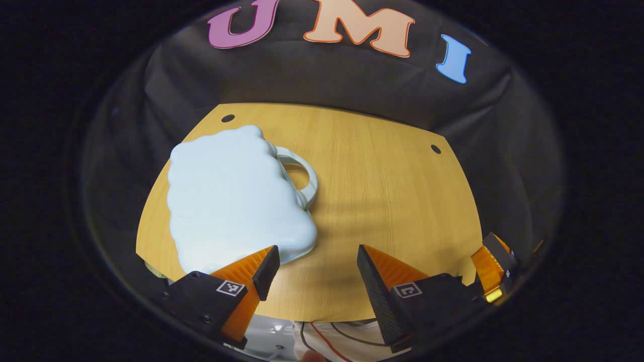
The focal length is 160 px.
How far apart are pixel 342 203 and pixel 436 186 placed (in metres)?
0.34

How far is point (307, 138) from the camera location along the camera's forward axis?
19.01 inches

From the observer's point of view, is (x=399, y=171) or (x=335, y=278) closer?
(x=335, y=278)

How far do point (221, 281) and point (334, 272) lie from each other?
264 mm

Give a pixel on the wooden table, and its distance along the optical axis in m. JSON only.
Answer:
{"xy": [392, 201], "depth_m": 0.388}

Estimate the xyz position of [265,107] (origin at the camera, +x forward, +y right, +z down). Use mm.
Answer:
(570, -231, -361)

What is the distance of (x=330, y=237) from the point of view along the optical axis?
12.58 inches

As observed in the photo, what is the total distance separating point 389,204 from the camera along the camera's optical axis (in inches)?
15.06

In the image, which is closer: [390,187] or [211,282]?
[211,282]

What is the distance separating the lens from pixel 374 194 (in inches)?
15.53

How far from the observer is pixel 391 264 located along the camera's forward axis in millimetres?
102

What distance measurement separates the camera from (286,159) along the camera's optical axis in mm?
348

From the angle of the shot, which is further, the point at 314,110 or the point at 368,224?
the point at 314,110

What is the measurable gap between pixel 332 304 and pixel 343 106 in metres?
0.71

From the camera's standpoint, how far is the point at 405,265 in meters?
0.10

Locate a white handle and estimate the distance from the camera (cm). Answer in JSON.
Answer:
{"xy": [302, 176], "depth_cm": 40.3}

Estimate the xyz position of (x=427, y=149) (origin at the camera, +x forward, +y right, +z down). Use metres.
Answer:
(0.544, 0.431, -0.161)

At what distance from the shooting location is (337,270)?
278 mm

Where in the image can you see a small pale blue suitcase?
(234,198)

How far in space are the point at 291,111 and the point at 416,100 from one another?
19.95 inches
